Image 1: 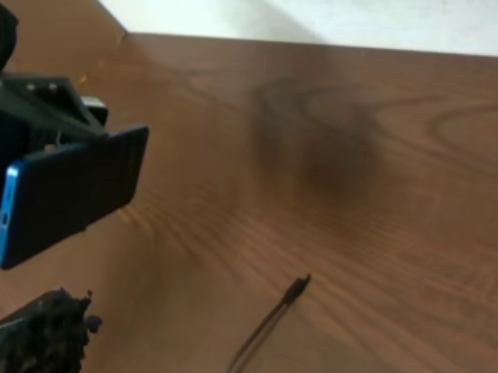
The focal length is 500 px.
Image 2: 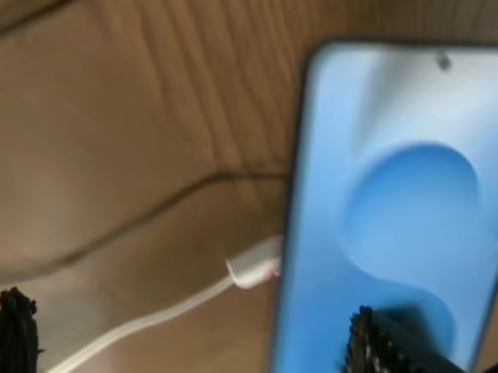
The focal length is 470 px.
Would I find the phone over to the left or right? Right
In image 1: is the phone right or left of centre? Left
